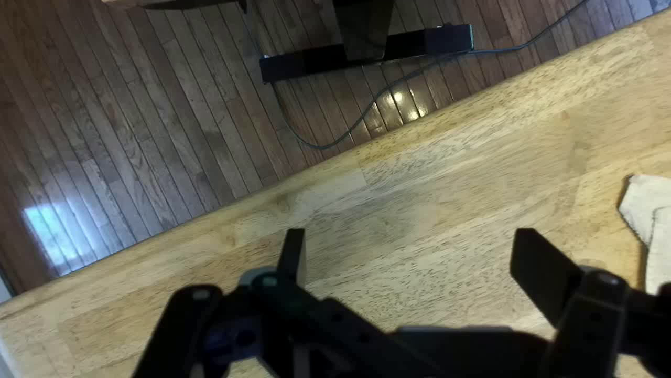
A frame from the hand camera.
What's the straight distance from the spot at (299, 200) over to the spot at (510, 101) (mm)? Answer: approx 214 mm
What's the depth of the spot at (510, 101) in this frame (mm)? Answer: Close to 346 mm.
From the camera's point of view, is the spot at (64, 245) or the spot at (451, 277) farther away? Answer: The spot at (64, 245), I'd say.
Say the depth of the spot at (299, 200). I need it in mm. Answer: Roughly 372 mm.
